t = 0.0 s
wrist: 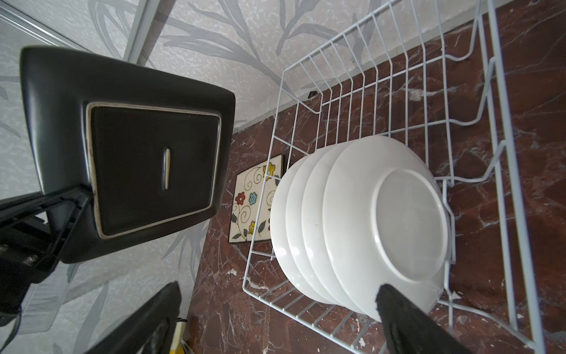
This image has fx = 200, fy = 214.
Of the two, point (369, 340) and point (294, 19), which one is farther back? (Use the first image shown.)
point (294, 19)
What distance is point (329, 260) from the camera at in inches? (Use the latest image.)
8.0
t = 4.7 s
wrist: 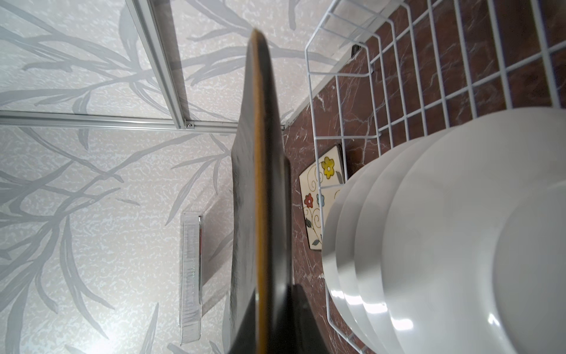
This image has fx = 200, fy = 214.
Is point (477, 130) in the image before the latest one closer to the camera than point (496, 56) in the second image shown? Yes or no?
no
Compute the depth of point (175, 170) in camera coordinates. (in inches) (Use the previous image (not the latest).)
9.6
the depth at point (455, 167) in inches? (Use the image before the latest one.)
11.1
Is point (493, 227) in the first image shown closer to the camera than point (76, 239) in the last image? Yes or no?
yes
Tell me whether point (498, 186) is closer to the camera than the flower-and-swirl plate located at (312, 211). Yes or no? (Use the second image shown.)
yes
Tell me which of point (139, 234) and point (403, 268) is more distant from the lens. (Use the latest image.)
point (139, 234)
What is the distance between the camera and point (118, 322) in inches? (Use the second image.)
24.6
